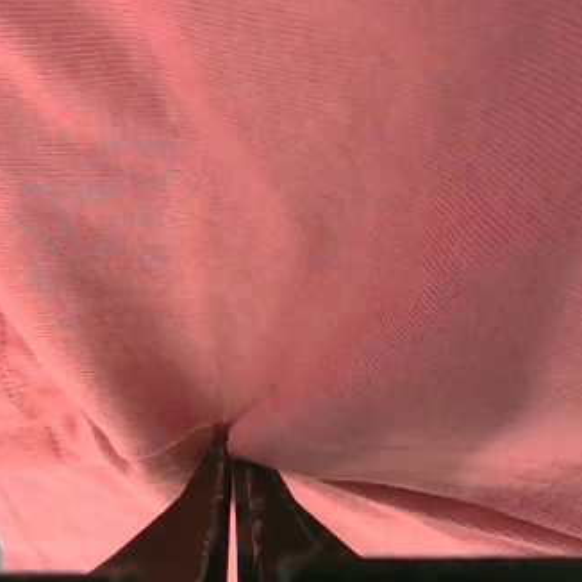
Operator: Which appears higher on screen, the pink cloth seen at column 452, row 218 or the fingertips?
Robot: the pink cloth seen at column 452, row 218
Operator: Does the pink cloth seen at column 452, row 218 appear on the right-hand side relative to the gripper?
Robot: yep
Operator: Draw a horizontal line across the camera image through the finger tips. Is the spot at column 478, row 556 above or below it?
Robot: below
